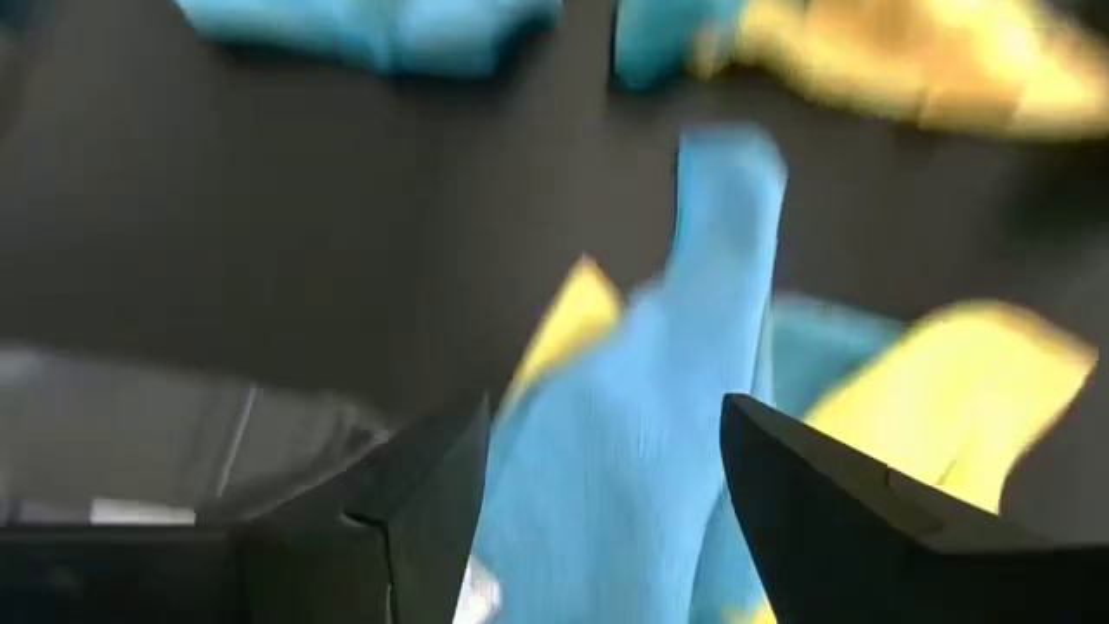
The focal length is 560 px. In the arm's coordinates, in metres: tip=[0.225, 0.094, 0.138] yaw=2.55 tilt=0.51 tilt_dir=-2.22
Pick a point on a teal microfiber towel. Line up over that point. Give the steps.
Teal microfiber towel: pixel (434, 37)
Spot straight below the gripper: (576, 403)
Offset right in the image ≈ -0.063 m
Offset up in the image ≈ 0.162 m
Image right, in the arm's axes = (cos(yaw), sin(yaw)) = (cos(2.55), sin(2.55)) = (-0.830, 0.558)
Image up, in the arm's axes = (-sin(yaw), cos(yaw)) = (-0.558, -0.830)
Move = offset right × image right + offset up × image up = -0.063 × (-0.830, 0.558) + 0.162 × (-0.558, -0.830) = (-0.038, -0.170) m
Goal = tip + move = (0.225, 0.094) + (-0.038, -0.170) = (0.187, -0.076) m
Distance to move = √((-0.038)² + (-0.170)²) = 0.174 m
Lined up before moving (within 0.02 m)? 0.174 ≥ 0.02, so no
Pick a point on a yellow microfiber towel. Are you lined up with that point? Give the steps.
Yellow microfiber towel: pixel (967, 66)
Spot straight below the gripper: (576, 403)
Offset right in the image ≈ 0.196 m
Offset up in the image ≈ 0.165 m
Image right, in the arm's axes = (cos(yaw), sin(yaw)) = (cos(2.55), sin(2.55)) = (-0.830, 0.558)
Image up, in the arm's axes = (-sin(yaw), cos(yaw)) = (-0.558, -0.830)
Move = offset right × image right + offset up × image up = 0.196 × (-0.830, 0.558) + 0.165 × (-0.558, -0.830) = (-0.255, -0.028) m
Goal = tip + move = (0.225, 0.094) + (-0.255, -0.028) = (-0.030, 0.066) m
Distance to move = √((-0.255)² + (-0.028)²) = 0.257 m
Lined up (within 0.02 m)? 0.257 ≥ 0.02, so no
